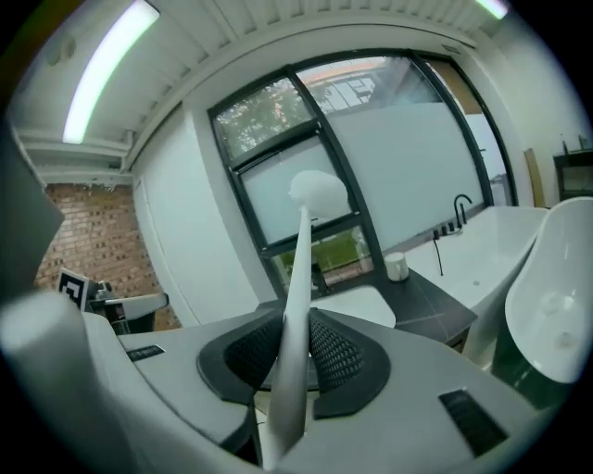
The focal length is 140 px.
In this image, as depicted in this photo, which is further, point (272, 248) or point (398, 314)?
point (272, 248)

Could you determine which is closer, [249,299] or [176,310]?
[249,299]

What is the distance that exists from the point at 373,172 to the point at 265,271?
146.2 cm

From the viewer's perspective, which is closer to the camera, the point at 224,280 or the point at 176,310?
the point at 224,280

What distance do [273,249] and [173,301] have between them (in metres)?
1.733

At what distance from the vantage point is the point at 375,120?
1.081 metres

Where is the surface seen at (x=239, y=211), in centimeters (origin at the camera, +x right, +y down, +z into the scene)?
(-55.0, -27.0, 134.1)

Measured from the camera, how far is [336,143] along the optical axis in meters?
1.110

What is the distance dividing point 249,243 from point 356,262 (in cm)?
108.1

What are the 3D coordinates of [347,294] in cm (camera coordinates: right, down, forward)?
(26.3, 27.9, 64.7)

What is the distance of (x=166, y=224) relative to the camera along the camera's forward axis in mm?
1285

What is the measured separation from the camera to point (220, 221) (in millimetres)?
1086

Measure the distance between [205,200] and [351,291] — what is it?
130.1 centimetres

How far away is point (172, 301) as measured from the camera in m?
1.563

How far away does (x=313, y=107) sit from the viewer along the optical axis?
3.545ft

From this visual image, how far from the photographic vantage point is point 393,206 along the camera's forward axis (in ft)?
3.945

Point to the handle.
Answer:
(299,278)

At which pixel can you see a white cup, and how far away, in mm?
(397,266), 534 mm

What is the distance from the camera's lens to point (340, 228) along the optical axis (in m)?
1.236
